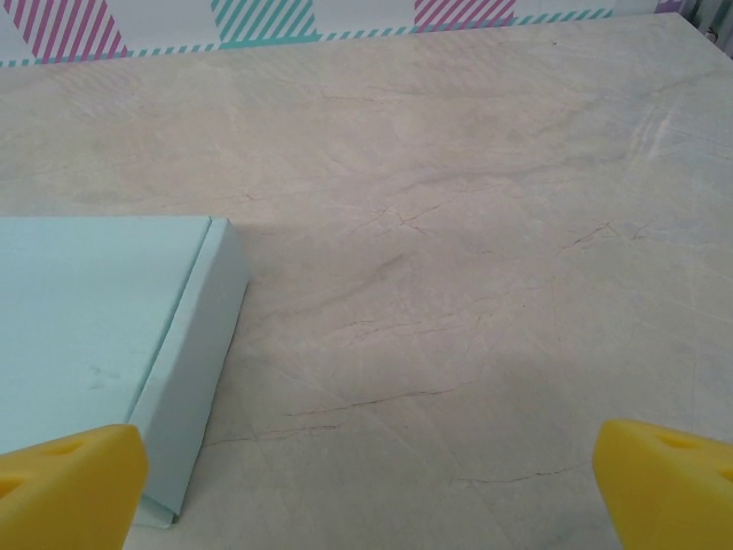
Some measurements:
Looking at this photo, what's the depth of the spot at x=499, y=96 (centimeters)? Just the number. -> 29.8
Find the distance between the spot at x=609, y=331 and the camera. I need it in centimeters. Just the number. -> 18.1
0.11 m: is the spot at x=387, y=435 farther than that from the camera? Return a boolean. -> True
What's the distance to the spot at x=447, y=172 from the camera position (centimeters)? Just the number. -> 25.2
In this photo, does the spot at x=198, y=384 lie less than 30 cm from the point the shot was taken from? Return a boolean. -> True
